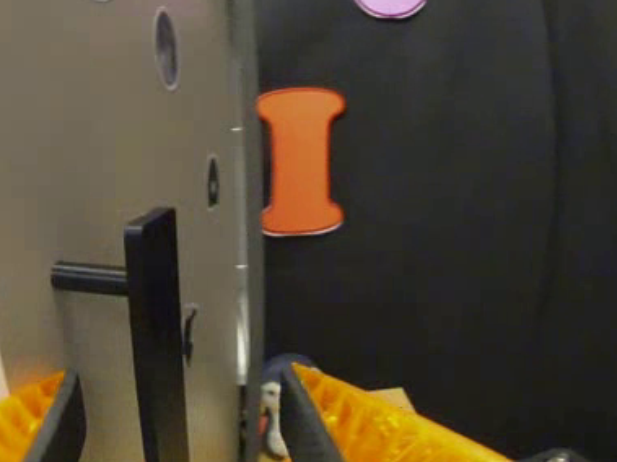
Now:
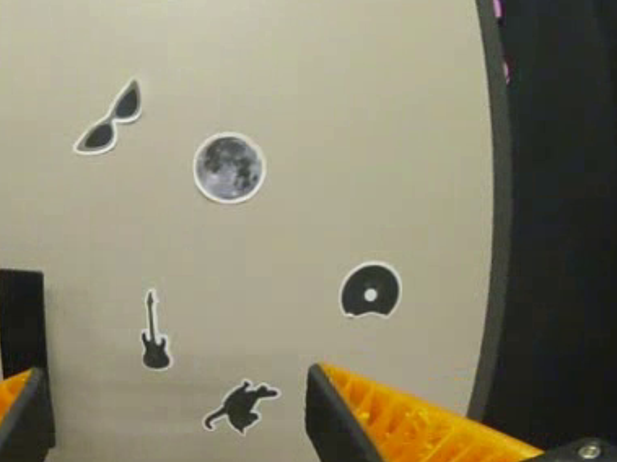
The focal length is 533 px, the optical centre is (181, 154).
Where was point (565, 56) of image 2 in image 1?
out of view
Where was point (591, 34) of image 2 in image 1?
out of view
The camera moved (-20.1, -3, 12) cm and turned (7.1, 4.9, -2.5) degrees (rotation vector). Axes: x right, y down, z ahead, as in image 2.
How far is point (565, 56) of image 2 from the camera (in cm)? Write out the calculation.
In image 1: out of view, so can't triangulate
Depth ≈ 81.8 cm
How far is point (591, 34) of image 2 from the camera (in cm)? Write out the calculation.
In image 1: out of view, so can't triangulate
Depth ≈ 81.5 cm
